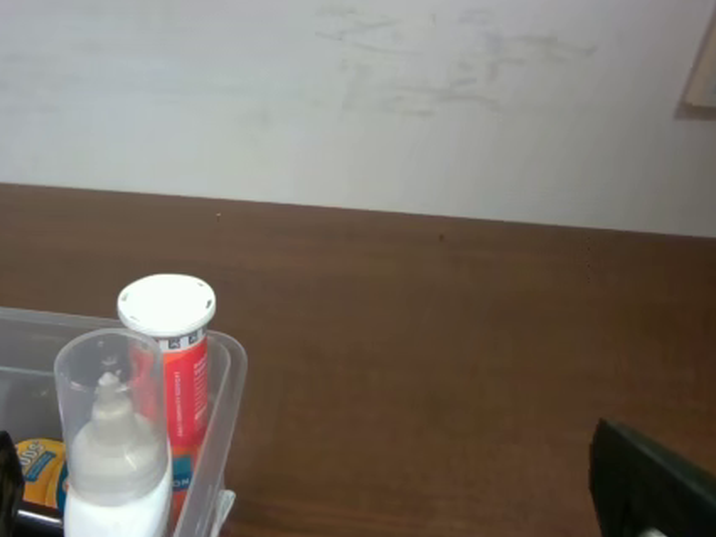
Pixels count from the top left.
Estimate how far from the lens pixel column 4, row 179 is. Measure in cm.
59.9 cm.

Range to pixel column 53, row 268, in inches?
That's 17.8 in.

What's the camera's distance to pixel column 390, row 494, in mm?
297 mm.

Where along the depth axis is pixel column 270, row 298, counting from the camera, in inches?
It's about 17.7 in away.

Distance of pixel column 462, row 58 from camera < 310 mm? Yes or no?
no

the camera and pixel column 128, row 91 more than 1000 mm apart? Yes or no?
no

